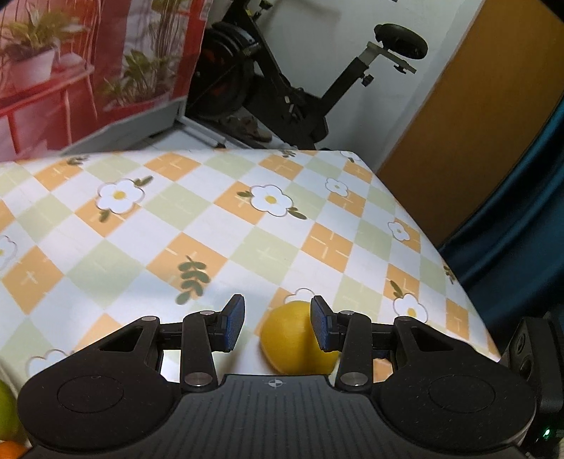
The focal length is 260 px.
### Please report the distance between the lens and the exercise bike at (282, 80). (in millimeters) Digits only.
848

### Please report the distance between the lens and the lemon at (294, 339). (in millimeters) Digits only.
164

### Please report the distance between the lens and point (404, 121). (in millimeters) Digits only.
1103

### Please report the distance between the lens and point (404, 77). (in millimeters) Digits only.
978

